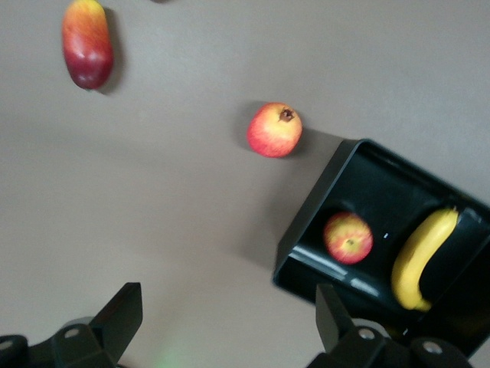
Am I supposed to move up or down in my camera frame to point at the red-yellow mango? Answer in JSON.
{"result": "up"}
Am I supposed to move up or down in my camera frame to point at the dark crown? Answer in JSON.
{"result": "up"}
Give the lateral move that would center the gripper on the red-yellow mango. Measure in millimetres. Answer in JSON. Use signs: + is left.
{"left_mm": 212}
From the fingertips, how far forward (along the gripper axis) is the dark crown in millimetres? Answer in JSON.
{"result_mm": 243}
Give the horizontal offset in the image from the fingertips to the dark crown. Measure in millimetres. Answer in JSON. Count left as positive.
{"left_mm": -63}
How far forward until the jaws are level with the red-yellow mango in millimetres? Answer in JSON.
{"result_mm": 263}
